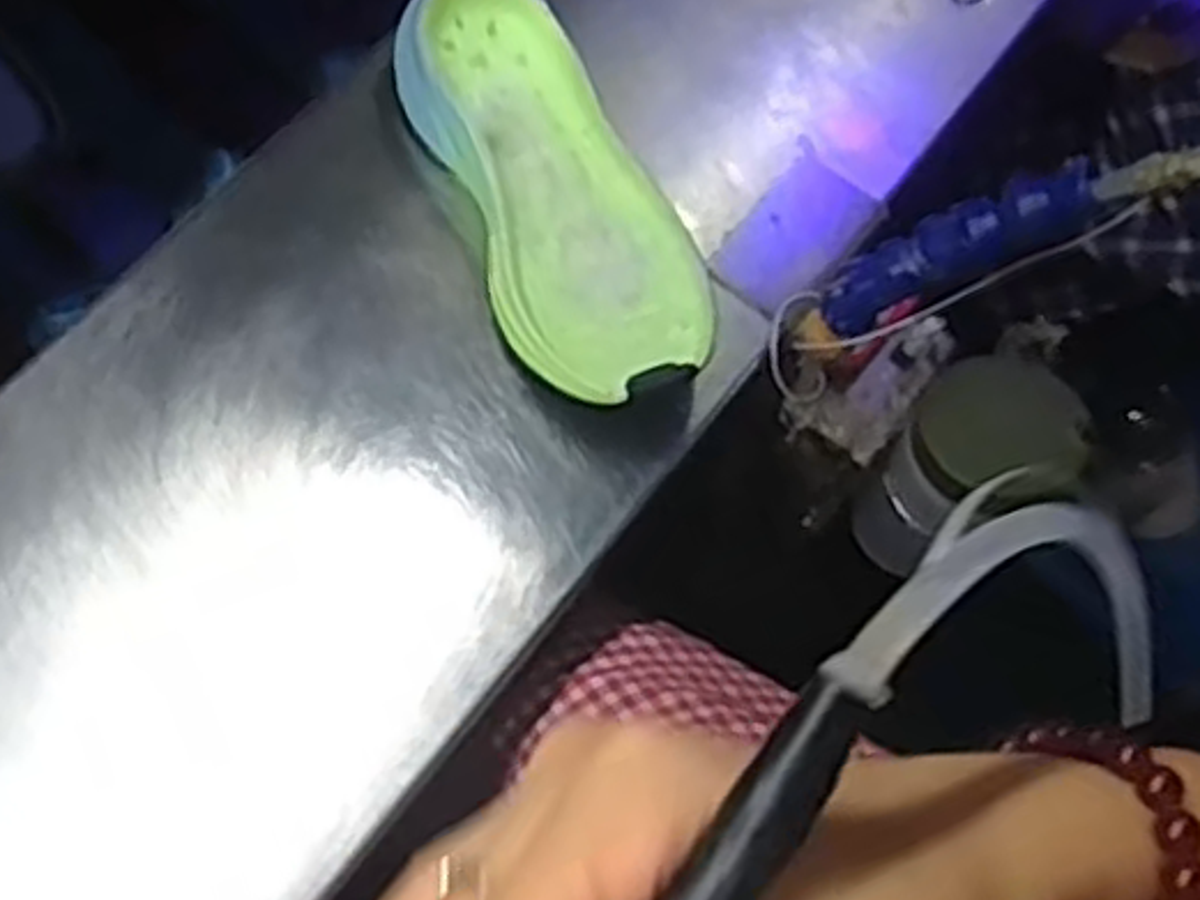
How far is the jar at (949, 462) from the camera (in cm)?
64.0
